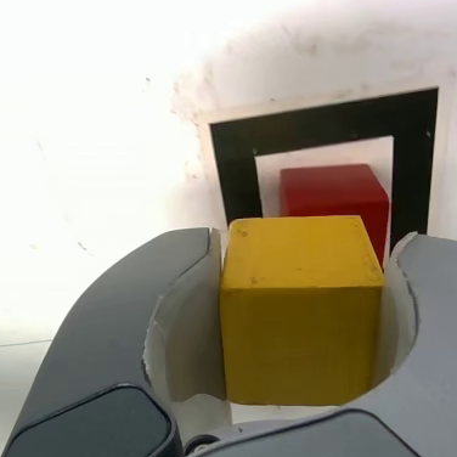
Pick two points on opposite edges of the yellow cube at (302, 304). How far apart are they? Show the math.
Actual size ≈ 5.3 cm
Edges: (302, 216), (302, 404)
Apparent size = 404 − 216 = 188 px
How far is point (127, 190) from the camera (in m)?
0.225
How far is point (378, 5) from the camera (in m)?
0.180
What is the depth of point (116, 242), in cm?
24.2
